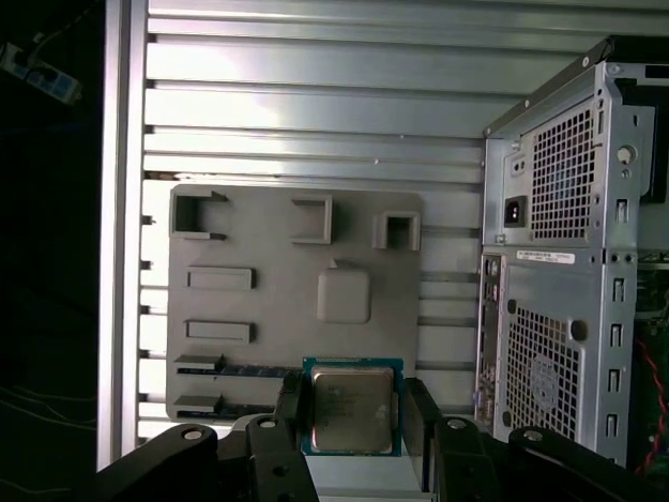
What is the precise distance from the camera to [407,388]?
0.474 feet

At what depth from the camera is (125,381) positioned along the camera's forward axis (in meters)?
0.38

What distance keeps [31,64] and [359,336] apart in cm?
133.2

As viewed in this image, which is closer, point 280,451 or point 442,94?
point 280,451

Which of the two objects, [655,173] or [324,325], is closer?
[655,173]

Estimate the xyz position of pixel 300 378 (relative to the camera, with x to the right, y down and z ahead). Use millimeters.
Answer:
(-12, 46, 151)

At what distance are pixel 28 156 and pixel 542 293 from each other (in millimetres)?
1388

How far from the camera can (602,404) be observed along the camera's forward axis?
0.20m

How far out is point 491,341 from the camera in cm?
33.3

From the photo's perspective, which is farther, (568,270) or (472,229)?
(472,229)

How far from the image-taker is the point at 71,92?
118.7cm

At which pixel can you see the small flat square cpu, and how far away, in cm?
(352,410), 15.4 cm

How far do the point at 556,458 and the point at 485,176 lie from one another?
0.30 m

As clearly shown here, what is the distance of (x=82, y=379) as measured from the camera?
1.21m

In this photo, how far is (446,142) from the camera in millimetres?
371

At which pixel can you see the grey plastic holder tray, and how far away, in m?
(262,336), 0.368 m

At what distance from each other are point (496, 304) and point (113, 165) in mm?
343

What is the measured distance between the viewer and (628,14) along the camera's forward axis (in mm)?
366

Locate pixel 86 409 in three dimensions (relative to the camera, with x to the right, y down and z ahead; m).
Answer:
(-0.725, 0.463, 1.218)
